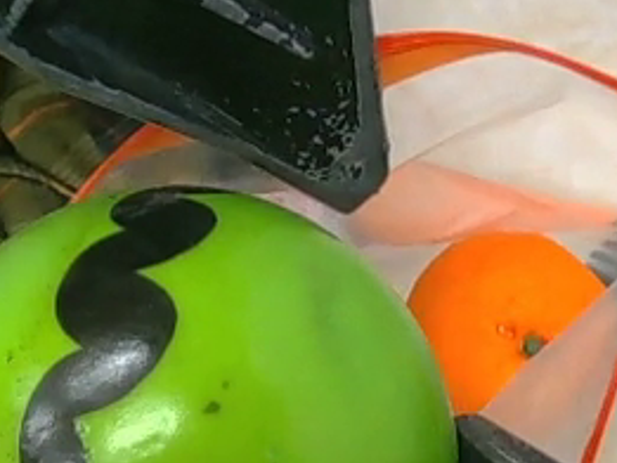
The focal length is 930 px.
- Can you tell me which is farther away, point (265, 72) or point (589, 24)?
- Point (589, 24) sits farther back.
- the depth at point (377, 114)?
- Around 171 millimetres.
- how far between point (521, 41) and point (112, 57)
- It comes to 410 millimetres.
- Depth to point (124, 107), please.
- About 159 millimetres.
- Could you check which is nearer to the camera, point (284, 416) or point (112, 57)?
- The closer one is point (284, 416).
